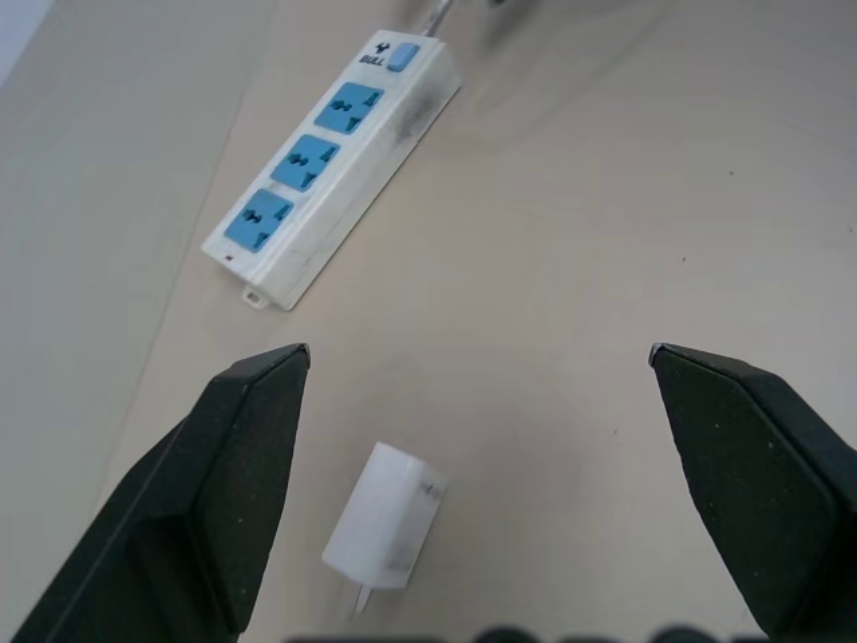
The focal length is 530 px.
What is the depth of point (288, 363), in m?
0.09
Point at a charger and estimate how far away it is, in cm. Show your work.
Pixel: (386, 515)
Edge pixels: (357, 583), (417, 459)
Apparent span = √((417 - 357)² + (583 - 459)²) = 138 px
Actual span ≈ 4.7 cm
Distance from the camera = focal length · actual span / apparent span = 530 · 4.7 / 138 = 18.1 cm
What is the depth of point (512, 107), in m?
0.28
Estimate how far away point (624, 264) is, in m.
0.23
